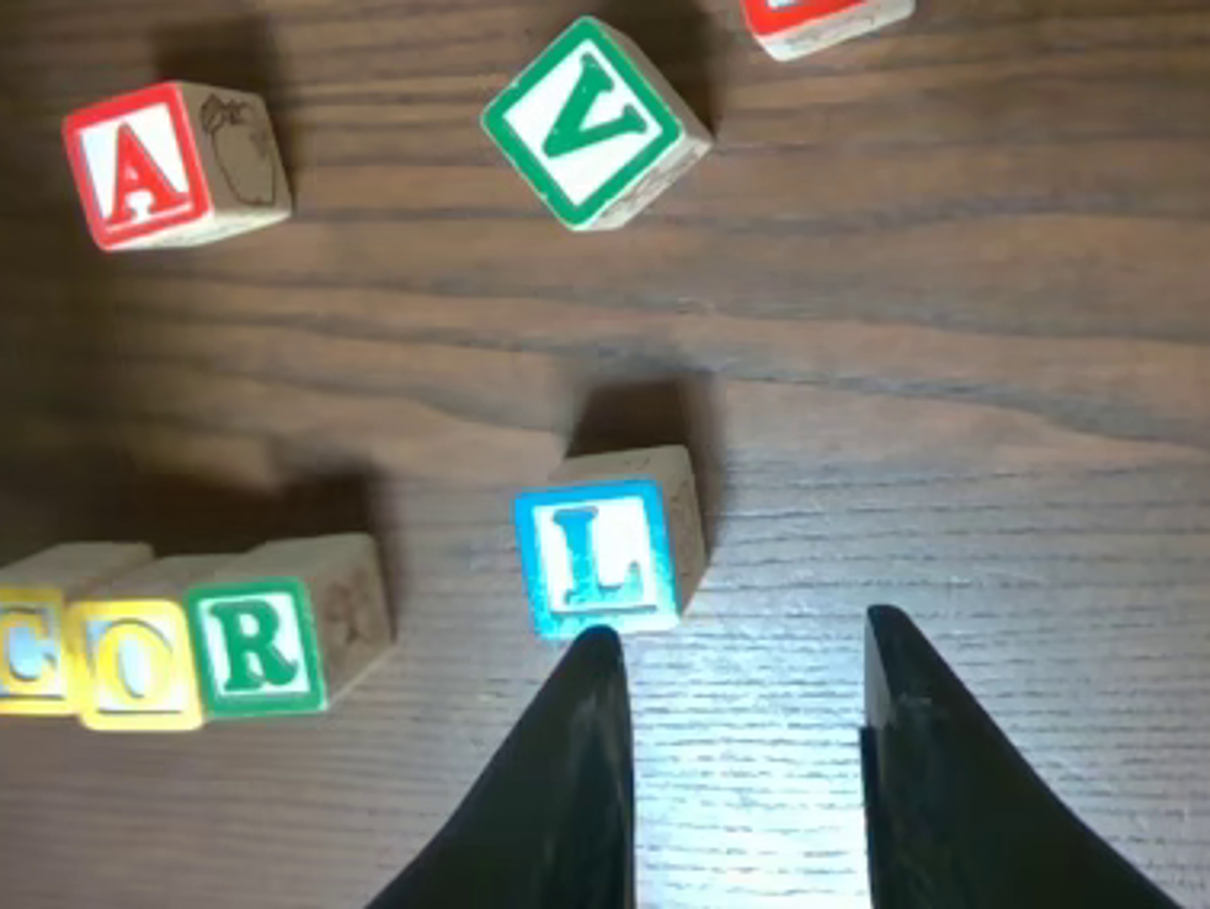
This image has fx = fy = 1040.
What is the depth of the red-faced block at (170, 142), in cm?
20.8
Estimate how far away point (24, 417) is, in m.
0.260
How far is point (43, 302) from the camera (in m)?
0.255
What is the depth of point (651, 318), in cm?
22.7
